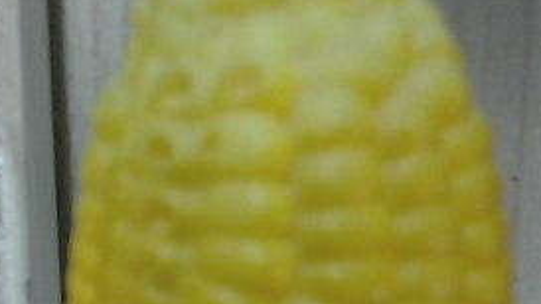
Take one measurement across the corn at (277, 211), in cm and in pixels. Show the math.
Physical size ≈ 4.3 cm
Edges: (77, 211), (502, 211)
Size in pixels = 502 - 77 = 425 px
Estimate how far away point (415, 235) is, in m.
0.082
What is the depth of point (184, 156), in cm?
8.2
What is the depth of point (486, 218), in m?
0.089
